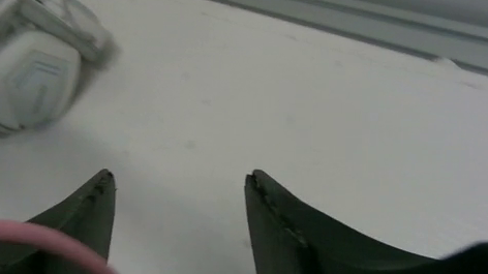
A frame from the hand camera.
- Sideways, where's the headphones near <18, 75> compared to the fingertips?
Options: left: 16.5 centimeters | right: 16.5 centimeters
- left: 16.5 centimeters
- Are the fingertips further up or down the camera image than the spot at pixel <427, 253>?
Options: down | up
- up
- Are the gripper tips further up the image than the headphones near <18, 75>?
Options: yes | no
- no
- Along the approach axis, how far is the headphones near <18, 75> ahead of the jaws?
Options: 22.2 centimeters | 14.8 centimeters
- 22.2 centimeters
